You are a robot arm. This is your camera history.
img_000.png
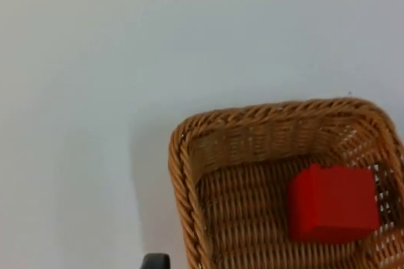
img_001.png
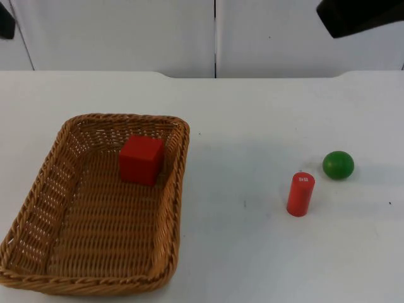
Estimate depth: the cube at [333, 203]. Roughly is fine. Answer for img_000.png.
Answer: approx. 35 centimeters
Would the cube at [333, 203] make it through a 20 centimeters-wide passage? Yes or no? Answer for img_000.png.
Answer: yes
